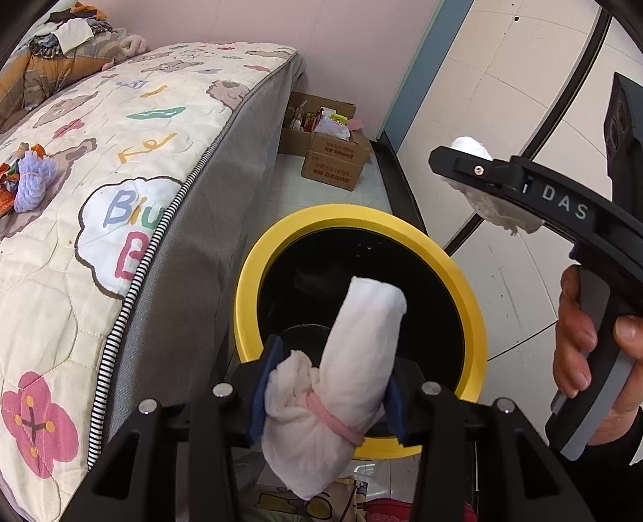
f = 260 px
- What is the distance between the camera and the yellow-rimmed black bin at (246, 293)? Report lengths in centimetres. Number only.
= 20.7
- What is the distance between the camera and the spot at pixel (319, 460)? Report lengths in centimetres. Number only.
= 6.8
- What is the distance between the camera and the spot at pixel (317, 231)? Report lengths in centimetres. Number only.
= 29.7
